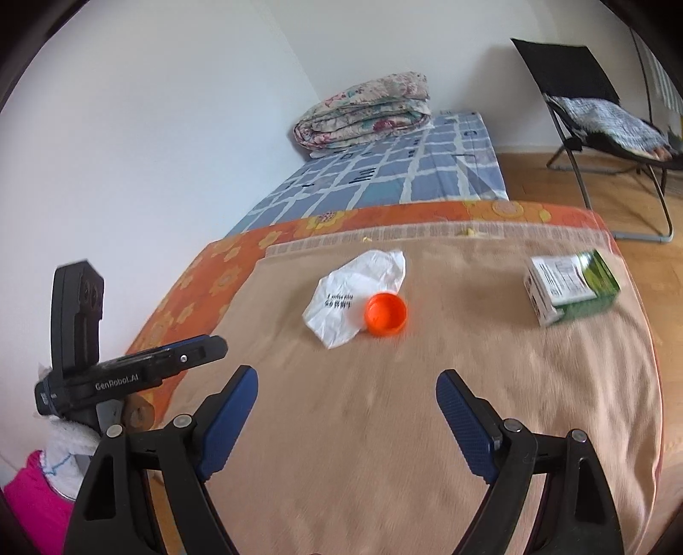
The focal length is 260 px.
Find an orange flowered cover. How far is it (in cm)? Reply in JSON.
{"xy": [197, 301], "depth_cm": 60.3}
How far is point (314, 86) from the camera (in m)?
1.390
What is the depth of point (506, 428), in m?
0.067
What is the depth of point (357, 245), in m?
0.437
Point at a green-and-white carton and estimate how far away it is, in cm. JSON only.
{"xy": [570, 280], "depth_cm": 19.5}
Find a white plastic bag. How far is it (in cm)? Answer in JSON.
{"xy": [333, 315], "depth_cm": 31.5}
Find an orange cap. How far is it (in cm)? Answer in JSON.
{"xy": [385, 315], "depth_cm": 29.4}
